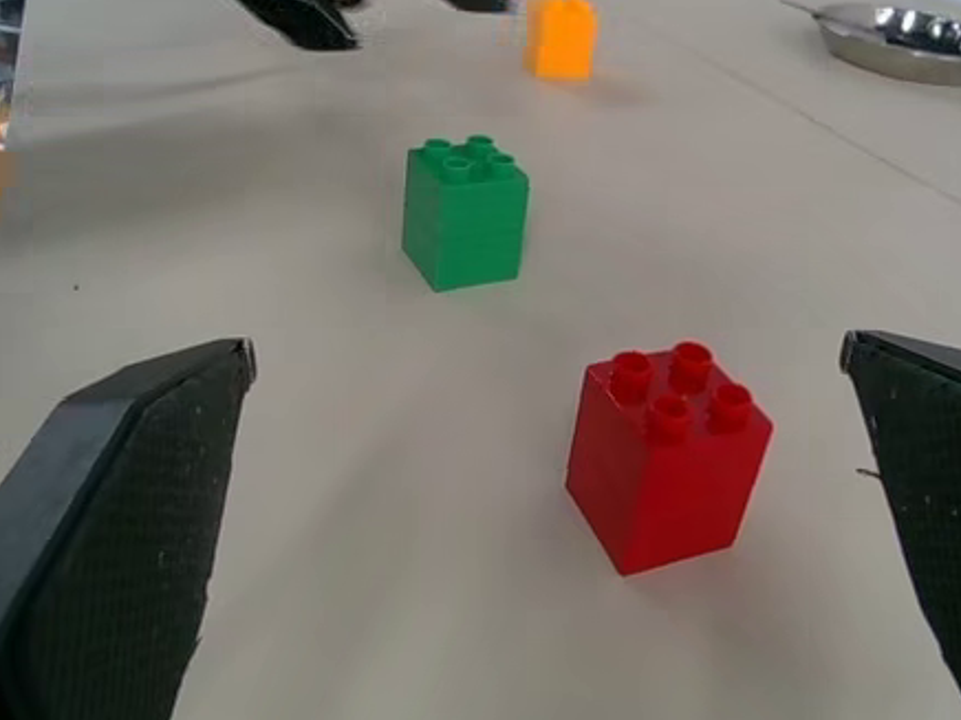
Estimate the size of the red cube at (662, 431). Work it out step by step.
Real span ~ 4.7 cm
Edge pixels: (640, 352), (697, 554)
Span in the image = sqrt((697 - 640)**2 + (554 - 352)**2) = 210 px
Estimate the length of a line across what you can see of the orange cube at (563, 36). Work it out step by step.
Real span ~ 3.8 cm
Edge pixels: (530, 34), (596, 38)
Span in the image = sqrt((596 - 530)**2 + (38 - 34)**2) = 66 px
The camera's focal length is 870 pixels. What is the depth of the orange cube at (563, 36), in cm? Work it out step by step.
Depth = focal length * real span / span in the image = 870 * 3.8 / 66 = 50.1 cm
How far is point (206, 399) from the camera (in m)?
0.088
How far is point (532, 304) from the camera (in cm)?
28.6
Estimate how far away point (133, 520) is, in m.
0.071
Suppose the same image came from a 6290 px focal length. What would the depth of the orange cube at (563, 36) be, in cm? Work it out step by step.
Depth = focal length * real span / span in the image = 6290 * 3.8 / 66 = 362.2 cm
